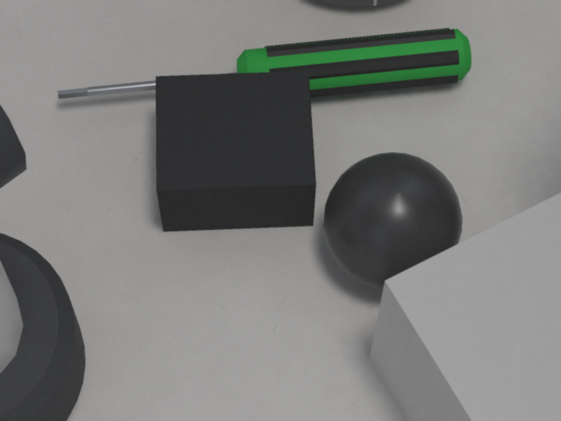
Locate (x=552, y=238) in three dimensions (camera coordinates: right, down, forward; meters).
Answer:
(0.074, 0.008, 0.364)

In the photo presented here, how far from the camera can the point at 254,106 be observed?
42.0cm

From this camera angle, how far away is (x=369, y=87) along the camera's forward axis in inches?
17.59

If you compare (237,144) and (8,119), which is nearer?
(8,119)

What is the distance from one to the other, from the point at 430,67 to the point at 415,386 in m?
0.119

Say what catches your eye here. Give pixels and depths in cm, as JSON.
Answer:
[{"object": "ball", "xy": [390, 217], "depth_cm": 39.1}, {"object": "block", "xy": [235, 151], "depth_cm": 41.2}]

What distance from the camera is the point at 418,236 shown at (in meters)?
0.392

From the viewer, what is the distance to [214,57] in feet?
1.520

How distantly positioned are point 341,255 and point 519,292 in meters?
0.065

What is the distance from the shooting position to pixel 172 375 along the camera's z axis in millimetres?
412

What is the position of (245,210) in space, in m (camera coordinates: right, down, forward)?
(-0.011, 0.000, 0.421)

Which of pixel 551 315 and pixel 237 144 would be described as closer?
pixel 551 315

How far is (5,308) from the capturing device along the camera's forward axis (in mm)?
359

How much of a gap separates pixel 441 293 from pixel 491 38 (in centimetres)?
14.2

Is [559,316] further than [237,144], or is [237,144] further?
[237,144]

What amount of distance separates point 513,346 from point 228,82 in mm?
131

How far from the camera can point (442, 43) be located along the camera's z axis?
17.52 inches

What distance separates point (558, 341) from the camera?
0.351m
